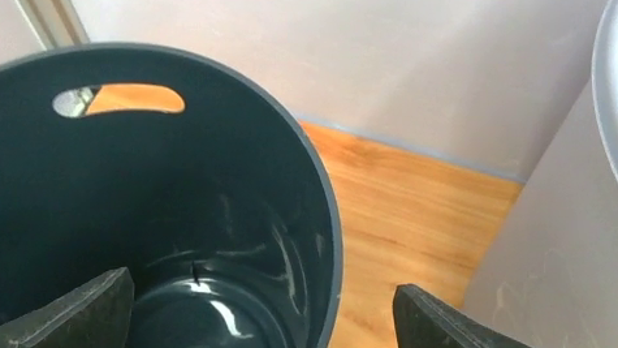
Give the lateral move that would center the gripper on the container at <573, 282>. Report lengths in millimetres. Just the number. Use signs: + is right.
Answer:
129
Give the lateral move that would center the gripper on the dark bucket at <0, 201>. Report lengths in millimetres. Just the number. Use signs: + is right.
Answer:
-136
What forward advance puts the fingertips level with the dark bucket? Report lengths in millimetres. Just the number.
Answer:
90
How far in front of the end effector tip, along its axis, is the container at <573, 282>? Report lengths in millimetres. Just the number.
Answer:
38
